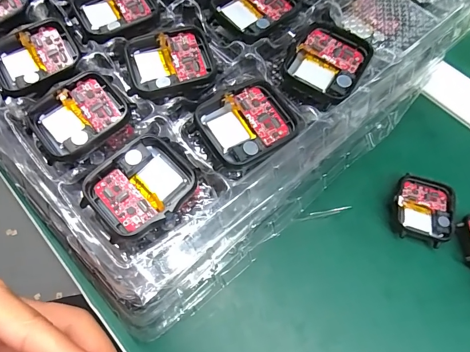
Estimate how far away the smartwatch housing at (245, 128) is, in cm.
15.5
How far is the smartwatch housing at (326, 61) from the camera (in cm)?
17.0
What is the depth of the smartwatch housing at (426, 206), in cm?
22.4
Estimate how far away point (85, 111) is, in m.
0.157
